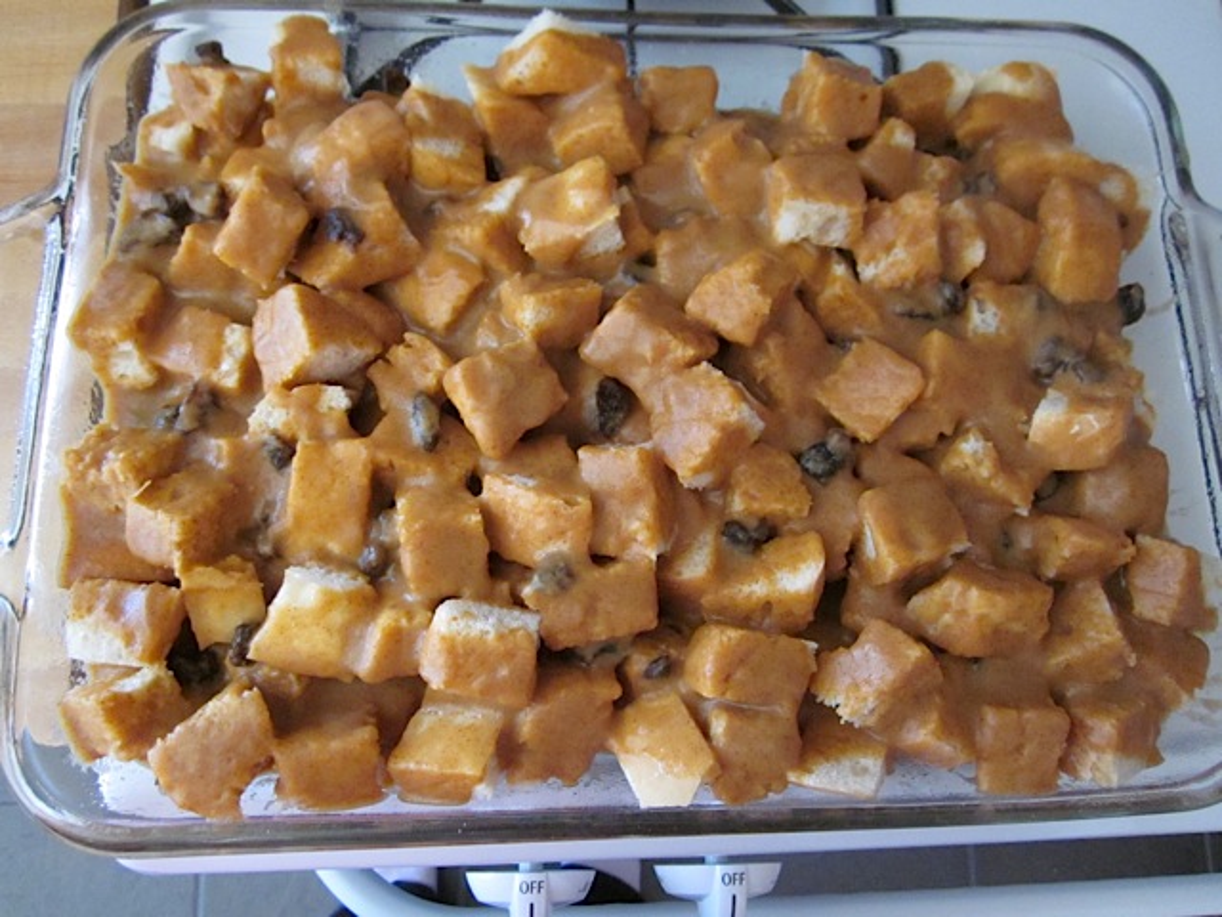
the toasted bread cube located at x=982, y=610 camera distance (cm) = 53.7
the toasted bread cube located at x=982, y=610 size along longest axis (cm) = 4.2
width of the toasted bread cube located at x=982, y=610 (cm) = 2.7
